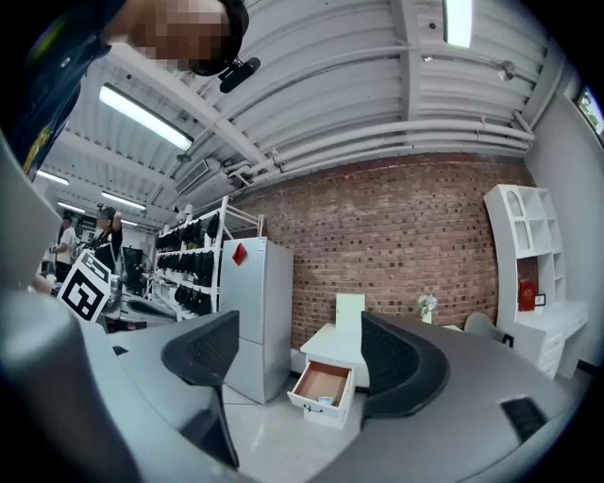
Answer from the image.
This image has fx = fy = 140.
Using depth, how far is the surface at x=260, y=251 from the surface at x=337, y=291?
Around 834 mm.
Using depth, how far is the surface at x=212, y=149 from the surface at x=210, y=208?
Around 1310 mm.
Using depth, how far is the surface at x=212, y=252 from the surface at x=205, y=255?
Around 90 mm.
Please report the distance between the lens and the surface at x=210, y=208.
Around 2612 mm.
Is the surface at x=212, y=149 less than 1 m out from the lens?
No.
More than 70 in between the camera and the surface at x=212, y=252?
No.
